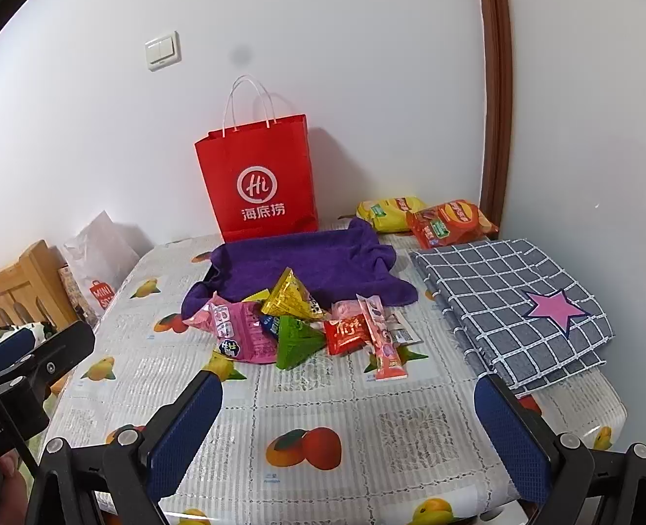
- extra depth of the purple towel at pixel 303,263 over the gold pyramid packet at pixel 291,298: 8in
- the red paper bag at pixel 259,180–the gold pyramid packet at pixel 291,298 distance: 12in
- closer to camera (the green pyramid packet at pixel 298,342 vs the spot at 492,465): The spot at 492,465
